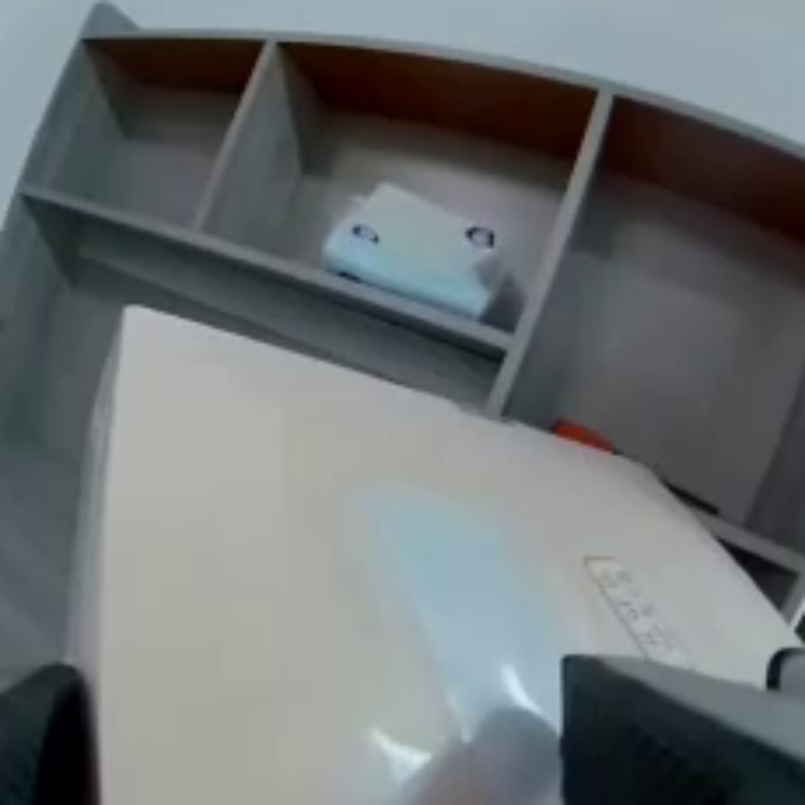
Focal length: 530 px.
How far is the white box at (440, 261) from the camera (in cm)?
41.8
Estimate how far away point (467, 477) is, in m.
0.154
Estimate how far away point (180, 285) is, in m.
0.620
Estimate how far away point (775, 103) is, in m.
0.379
